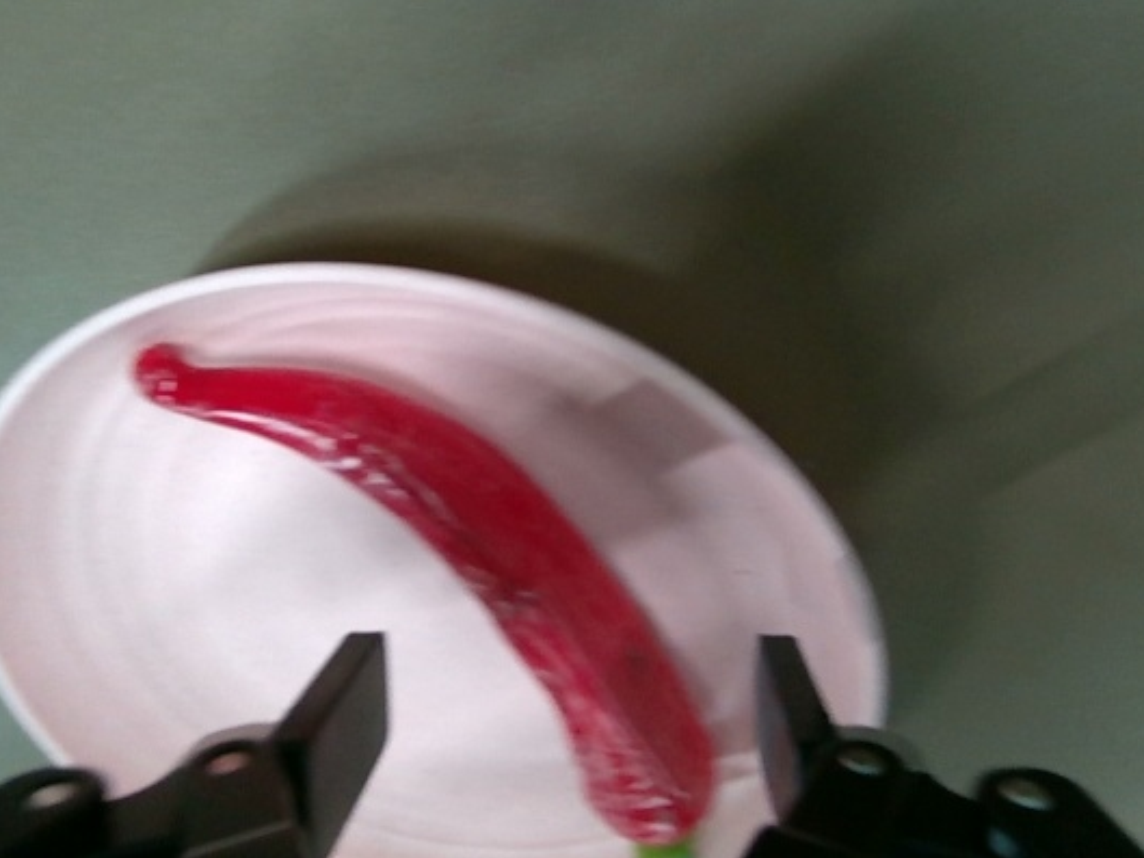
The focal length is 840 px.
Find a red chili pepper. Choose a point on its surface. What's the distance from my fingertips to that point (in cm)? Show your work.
Where the fingertips would meet: pixel (572, 669), depth ≈ 16.4 cm
Red chili pepper: pixel (567, 614), depth ≈ 15.7 cm
Forward = object depth − fingertip depth = 15.7 − 16.4 = -0.7 cm
Right of the fingertips ≈ 0.0 cm
Down from the fingertips ≈ -1.3 cm
Distance = √(forward² + right² + down²) = √((-0.7)² + 0.0² + (-1.3)²) = 1.5 cm
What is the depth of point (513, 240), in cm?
15.7
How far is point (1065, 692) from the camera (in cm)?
19.6
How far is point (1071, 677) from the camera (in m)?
0.194
